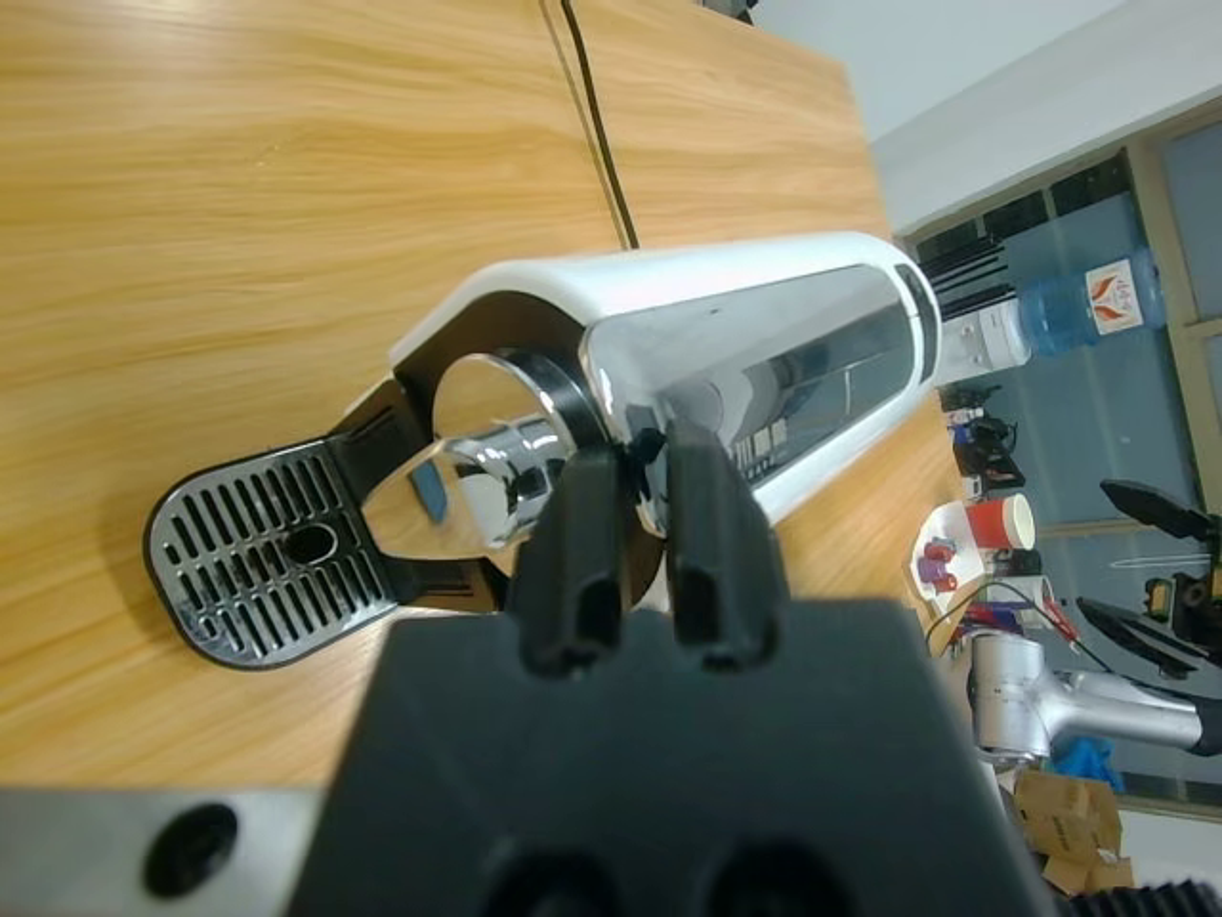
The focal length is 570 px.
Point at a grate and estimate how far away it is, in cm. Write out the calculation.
Position in the image: (260, 554)
Edges: (222, 466), (305, 652)
Span in the image = √((305 - 222)² + (652 - 466)²) = 204 px
True span ≈ 8.2 cm
Distance from the camera = focal length × true span / span in the image = 570 × 8.2 / 204 = 22.9 cm
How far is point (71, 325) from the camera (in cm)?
21.4
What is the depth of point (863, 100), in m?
1.945
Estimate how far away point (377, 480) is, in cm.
22.5
